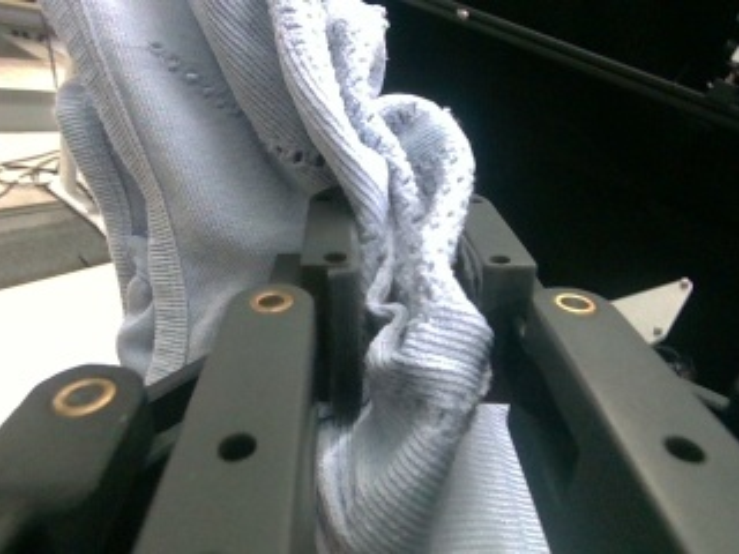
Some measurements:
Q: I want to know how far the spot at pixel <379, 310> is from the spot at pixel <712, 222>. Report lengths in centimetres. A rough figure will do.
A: approx 124 cm
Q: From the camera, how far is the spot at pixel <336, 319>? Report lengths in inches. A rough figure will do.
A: 3 in from the camera.
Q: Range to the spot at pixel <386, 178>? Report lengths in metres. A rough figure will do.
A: It's 0.10 m away.
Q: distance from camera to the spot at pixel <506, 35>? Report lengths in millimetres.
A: Maybe 1157 mm.
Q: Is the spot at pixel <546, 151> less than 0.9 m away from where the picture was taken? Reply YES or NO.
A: NO
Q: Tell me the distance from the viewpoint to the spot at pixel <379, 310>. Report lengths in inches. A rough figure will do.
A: The camera is 4 in from the spot at pixel <379, 310>.
